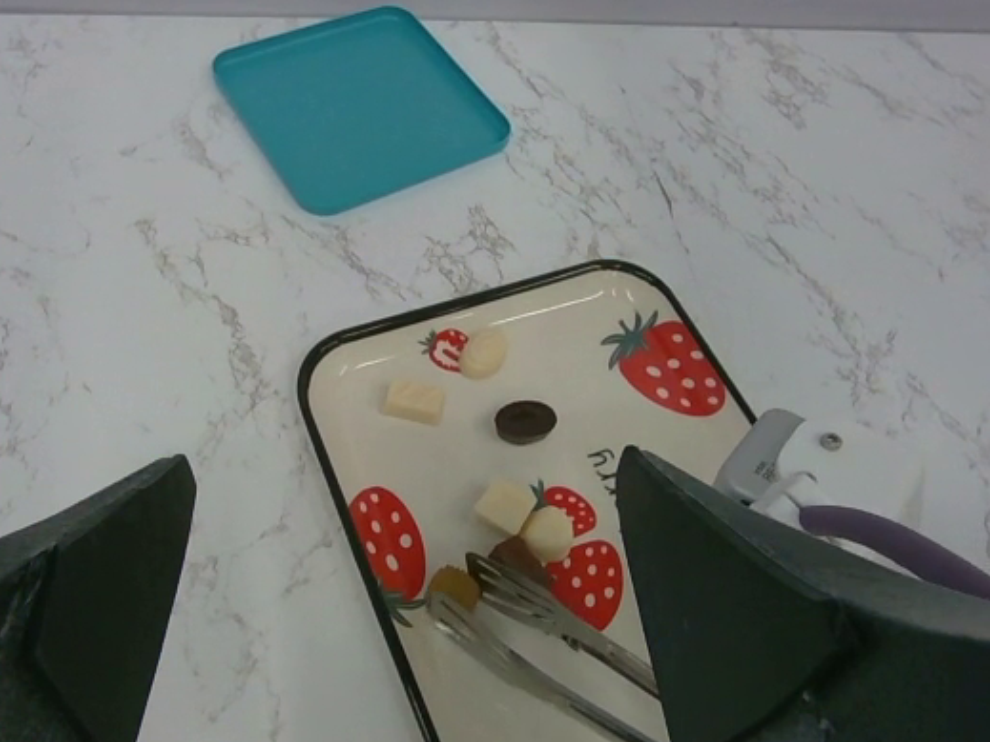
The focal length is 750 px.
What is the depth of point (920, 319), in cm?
54.6
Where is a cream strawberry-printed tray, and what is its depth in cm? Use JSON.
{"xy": [603, 348], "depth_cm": 49.8}
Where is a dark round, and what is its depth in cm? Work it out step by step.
Pixel: (527, 420)
Endpoints: (495, 422), (556, 422)
Size in the image = 556 - 495 = 61 px
Physical size ~ 3.6 cm
Depth = focal length * physical size / size in the image = 750 * 3.6 / 61 = 44.3 cm
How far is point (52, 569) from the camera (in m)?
0.091
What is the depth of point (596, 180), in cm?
58.2
